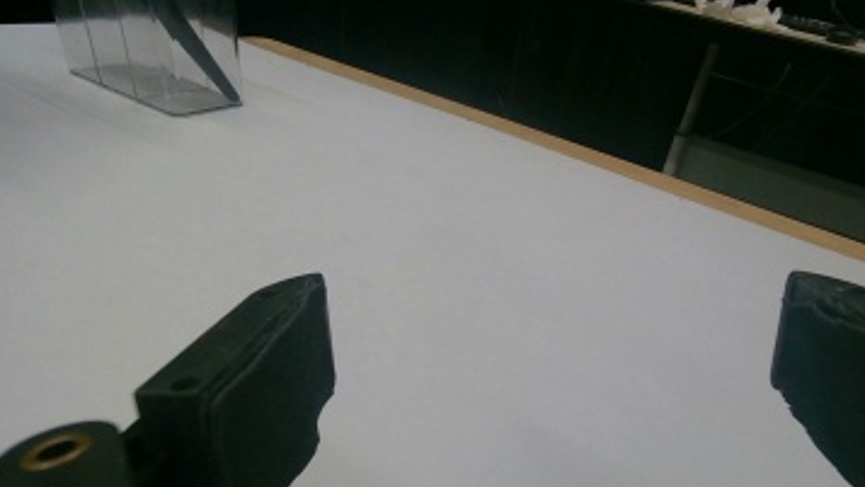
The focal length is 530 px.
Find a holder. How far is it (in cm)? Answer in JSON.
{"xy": [151, 35], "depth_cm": 34.7}
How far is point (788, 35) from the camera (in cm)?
100.9
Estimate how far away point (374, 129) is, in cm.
41.9
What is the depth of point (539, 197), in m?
0.365
